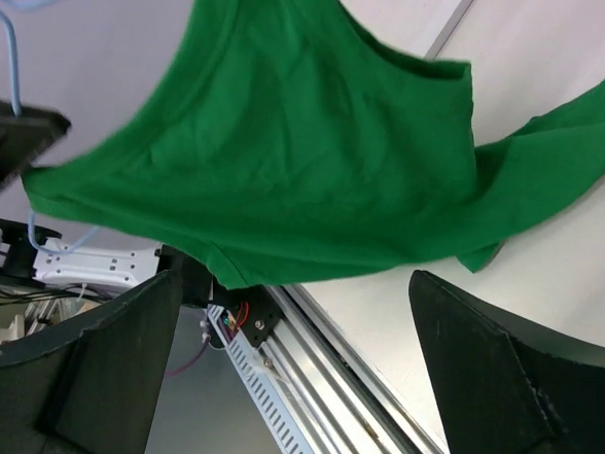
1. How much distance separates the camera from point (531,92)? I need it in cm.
43.3 centimeters.
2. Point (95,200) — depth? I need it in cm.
28.7 centimeters.
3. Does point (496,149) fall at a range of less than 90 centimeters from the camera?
Yes.
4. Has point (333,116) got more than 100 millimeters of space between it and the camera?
Yes.
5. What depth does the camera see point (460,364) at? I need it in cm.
10.5 centimeters.
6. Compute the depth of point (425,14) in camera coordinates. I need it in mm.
571 millimeters.
